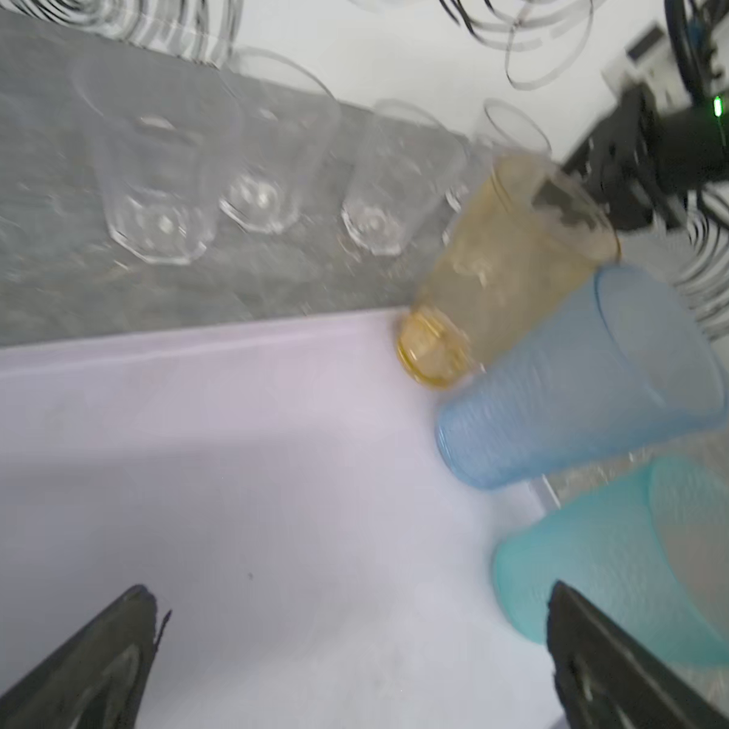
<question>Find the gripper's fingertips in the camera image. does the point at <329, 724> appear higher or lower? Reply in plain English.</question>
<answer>The point at <329, 724> is lower in the camera image.</answer>
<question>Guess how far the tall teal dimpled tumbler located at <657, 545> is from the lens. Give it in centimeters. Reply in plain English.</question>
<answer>Roughly 17.0 centimeters.</answer>
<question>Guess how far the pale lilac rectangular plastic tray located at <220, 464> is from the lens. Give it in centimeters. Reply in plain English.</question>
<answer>Roughly 22.5 centimeters.</answer>
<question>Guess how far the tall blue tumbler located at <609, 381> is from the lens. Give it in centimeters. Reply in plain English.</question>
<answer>Roughly 17.4 centimeters.</answer>
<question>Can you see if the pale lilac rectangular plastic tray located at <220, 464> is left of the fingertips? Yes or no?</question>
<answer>yes</answer>
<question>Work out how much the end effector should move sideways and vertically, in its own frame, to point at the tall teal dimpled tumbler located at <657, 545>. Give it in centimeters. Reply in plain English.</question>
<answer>Move 12.8 centimeters right and 4.9 centimeters down.</answer>
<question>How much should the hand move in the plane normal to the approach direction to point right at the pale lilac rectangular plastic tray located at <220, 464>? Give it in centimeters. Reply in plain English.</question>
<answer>You'd move 7.1 centimeters left and 5.7 centimeters down.</answer>
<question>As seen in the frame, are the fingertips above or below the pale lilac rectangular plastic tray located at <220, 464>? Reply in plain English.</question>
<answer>The fingertips appear below the pale lilac rectangular plastic tray located at <220, 464> in the frame.</answer>
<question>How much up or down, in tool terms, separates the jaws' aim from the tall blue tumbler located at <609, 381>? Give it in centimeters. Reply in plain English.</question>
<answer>Around 0.6 centimeters up, I think.</answer>
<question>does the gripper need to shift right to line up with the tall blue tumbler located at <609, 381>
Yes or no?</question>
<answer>yes</answer>
